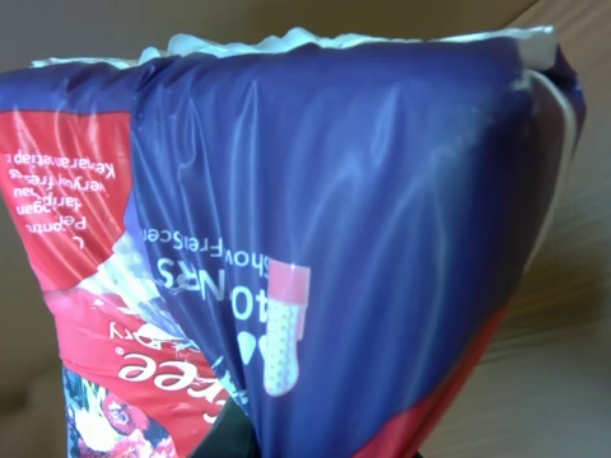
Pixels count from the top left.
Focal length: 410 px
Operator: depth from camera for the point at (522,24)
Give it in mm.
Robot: I'd say 250 mm.
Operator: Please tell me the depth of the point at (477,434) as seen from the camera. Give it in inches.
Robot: Looks like 9 in.
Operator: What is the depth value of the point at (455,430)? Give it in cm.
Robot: About 25 cm.
